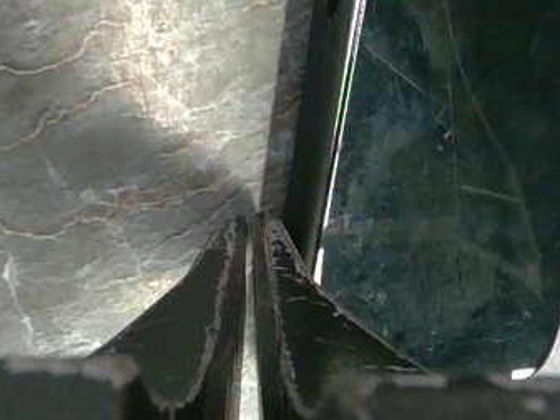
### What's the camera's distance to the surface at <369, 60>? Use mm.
around 138 millimetres

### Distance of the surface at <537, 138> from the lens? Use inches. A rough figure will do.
around 6 inches

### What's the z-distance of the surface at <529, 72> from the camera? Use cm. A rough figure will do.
around 16 centimetres

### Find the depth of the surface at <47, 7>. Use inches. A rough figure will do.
around 5 inches

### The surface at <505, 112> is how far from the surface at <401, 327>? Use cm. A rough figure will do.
around 5 centimetres

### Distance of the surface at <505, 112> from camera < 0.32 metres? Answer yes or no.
yes

